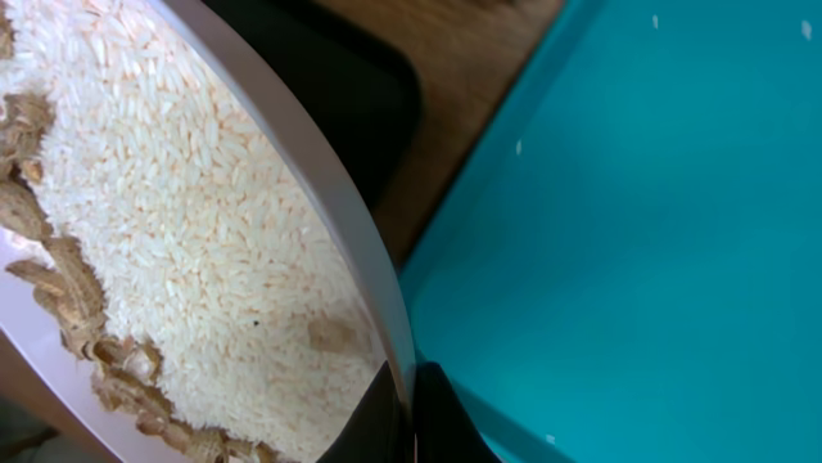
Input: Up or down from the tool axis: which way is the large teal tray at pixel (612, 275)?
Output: down
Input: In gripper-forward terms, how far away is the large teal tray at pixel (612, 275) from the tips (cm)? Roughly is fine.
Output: 11 cm
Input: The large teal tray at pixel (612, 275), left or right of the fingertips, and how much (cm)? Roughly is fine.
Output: right 10 cm
